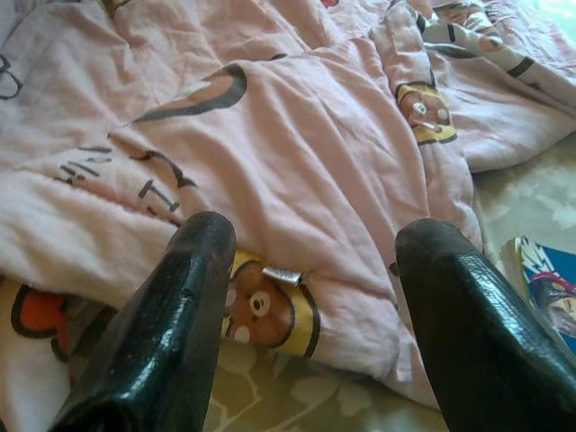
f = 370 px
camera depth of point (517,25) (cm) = 52.6
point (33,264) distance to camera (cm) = 15.3
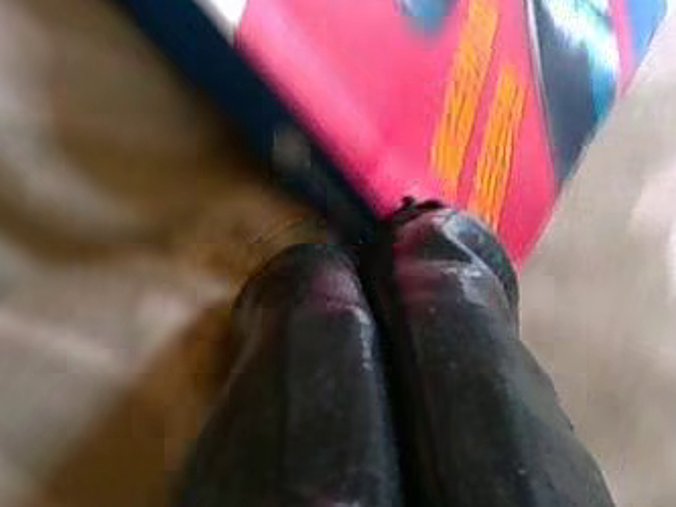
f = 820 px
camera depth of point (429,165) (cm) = 10.5
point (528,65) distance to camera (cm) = 12.2
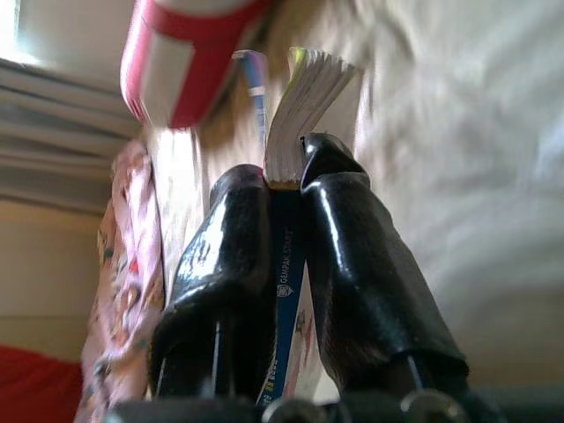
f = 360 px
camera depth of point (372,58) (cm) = 35.0
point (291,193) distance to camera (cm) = 7.9
